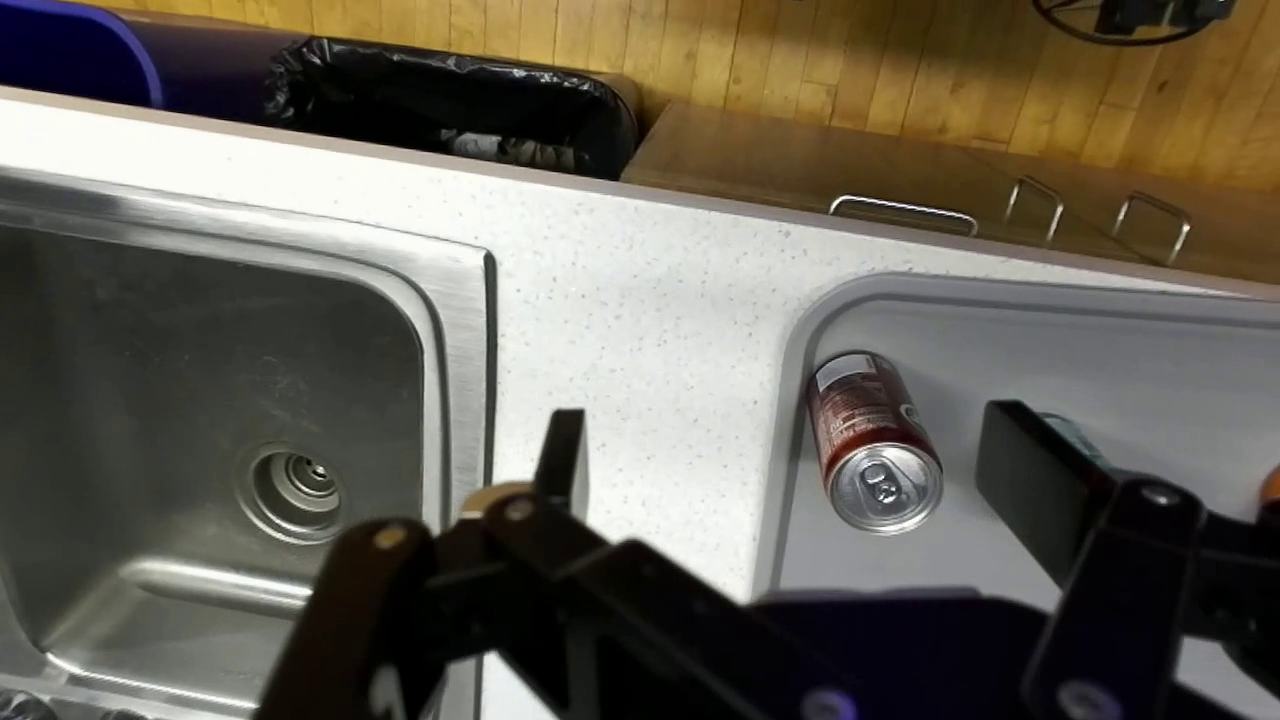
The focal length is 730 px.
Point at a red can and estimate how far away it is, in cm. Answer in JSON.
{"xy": [877, 456], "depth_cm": 35.0}
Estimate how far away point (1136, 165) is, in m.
1.17
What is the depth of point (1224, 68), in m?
1.10
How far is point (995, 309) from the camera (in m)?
0.42
